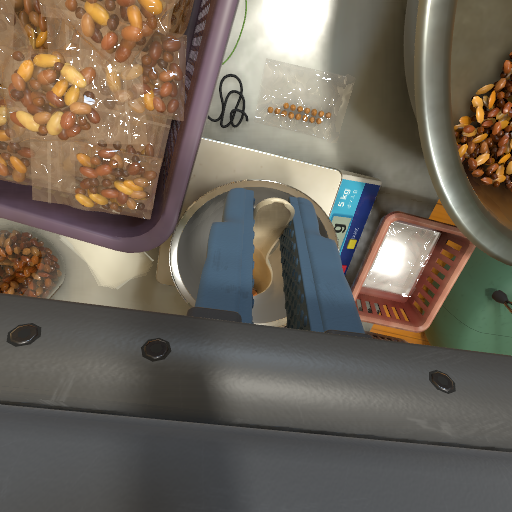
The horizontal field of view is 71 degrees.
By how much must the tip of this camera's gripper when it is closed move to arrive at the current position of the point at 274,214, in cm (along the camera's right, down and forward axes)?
(0.2, 0.2, -1.7)

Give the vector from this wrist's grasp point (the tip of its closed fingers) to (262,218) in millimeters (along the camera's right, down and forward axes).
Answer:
(-2, 3, -12)

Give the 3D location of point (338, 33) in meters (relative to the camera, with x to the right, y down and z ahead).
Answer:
(0.077, -0.209, 0.336)

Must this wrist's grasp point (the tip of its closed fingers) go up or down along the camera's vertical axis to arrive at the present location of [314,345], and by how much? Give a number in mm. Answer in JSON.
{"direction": "down", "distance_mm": 34}

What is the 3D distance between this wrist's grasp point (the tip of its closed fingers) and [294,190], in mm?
146

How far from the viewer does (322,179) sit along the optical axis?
14.04 inches

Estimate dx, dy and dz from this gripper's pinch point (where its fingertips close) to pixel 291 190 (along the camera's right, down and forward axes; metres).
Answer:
(0.024, -0.035, 0.139)

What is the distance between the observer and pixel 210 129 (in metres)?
0.370

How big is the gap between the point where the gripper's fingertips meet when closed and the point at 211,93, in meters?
0.145

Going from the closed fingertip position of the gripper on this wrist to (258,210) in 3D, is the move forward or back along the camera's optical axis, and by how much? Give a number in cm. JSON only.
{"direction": "back", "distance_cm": 2.4}

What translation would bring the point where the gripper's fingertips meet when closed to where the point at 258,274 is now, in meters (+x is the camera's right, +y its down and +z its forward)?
(-0.003, 0.031, 0.107)

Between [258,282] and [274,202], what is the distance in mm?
149

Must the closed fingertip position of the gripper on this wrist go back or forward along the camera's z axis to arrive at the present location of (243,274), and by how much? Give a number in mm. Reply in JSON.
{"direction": "back", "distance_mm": 52}

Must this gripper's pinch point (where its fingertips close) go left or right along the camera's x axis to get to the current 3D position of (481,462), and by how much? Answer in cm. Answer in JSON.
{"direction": "right", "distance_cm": 2.8}

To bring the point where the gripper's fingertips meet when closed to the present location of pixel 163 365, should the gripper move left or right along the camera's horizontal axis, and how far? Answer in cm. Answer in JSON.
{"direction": "left", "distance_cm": 1.9}

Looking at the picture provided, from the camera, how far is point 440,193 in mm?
255

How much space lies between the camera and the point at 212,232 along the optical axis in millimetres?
114

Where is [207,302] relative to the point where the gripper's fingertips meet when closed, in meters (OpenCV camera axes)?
(-0.017, 0.029, -0.064)
